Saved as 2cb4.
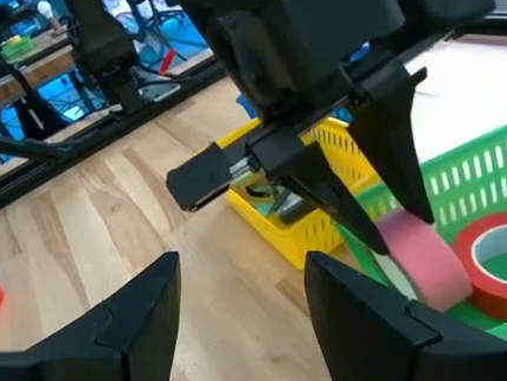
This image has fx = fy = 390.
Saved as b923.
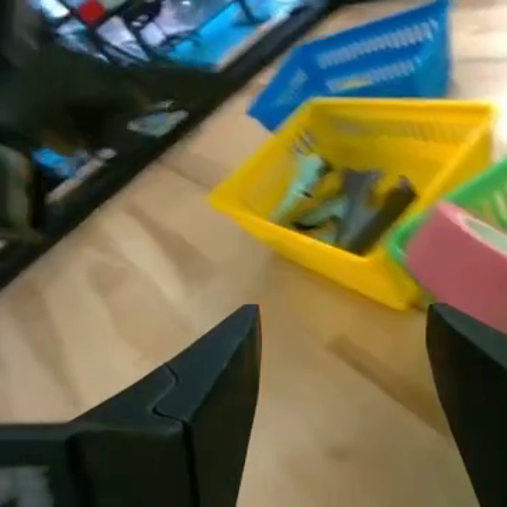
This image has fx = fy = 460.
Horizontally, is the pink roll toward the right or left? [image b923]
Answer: Right
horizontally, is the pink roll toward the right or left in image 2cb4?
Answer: Right
